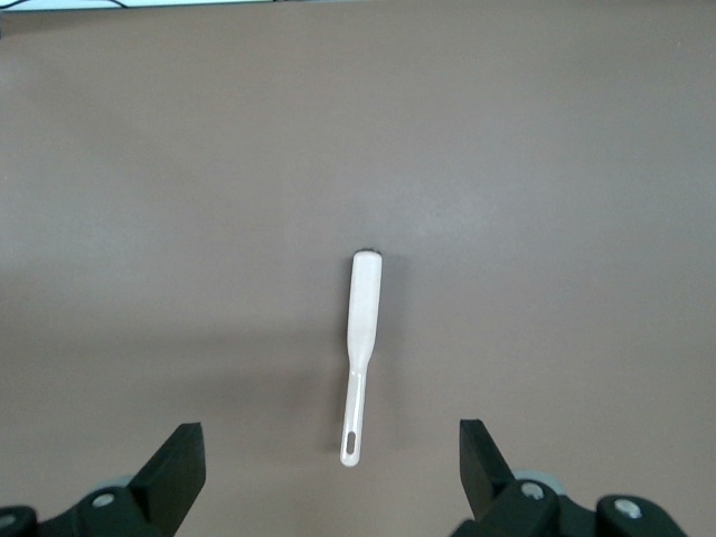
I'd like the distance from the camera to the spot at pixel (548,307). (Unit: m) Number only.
0.615
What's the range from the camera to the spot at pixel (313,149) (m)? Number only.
0.620
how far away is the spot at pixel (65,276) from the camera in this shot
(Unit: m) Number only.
0.632
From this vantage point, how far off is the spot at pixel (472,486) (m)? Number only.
0.136
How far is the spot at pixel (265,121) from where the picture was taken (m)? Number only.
0.621
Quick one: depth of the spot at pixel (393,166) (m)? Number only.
0.617
